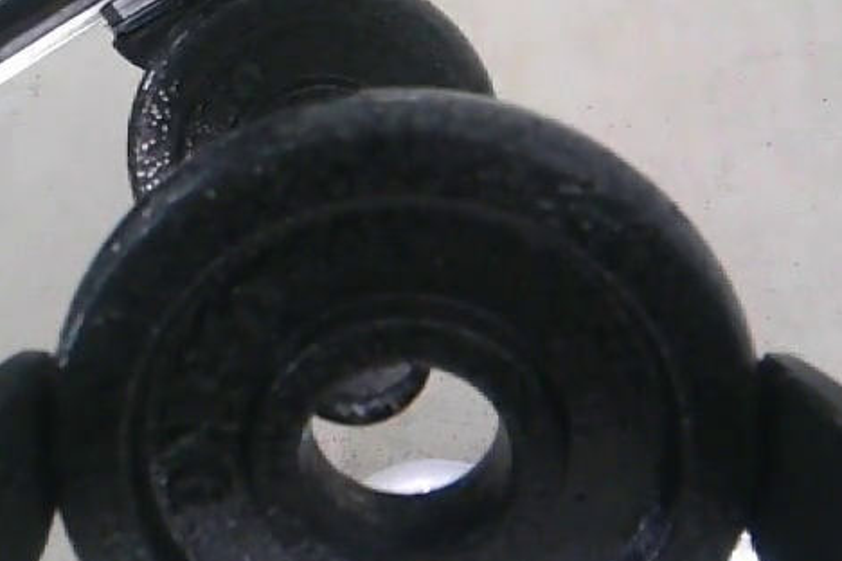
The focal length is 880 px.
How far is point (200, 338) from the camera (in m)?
0.091
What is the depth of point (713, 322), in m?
0.094
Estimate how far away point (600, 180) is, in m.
0.091
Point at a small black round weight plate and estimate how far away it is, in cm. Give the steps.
Location: (454, 232)
Edges: (63, 368), (752, 368)
Span in the image = 752 − 63 = 689 px
Real span ≈ 7.4 cm
Depth = focal length × real span / span in the image = 880 × 7.4 / 689 = 9.5 cm
